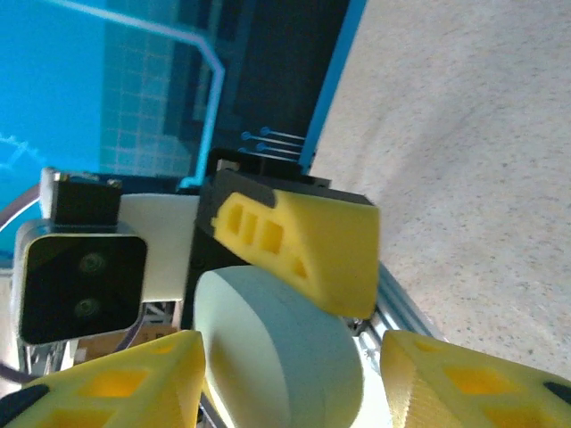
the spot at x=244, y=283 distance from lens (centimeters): 9
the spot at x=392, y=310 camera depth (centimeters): 47
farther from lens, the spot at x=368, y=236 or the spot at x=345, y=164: spot at x=345, y=164
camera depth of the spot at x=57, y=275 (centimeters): 12
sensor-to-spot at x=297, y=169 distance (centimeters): 16
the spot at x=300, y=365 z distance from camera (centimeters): 7
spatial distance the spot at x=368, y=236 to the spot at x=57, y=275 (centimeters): 11
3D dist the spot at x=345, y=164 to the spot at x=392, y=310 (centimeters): 26
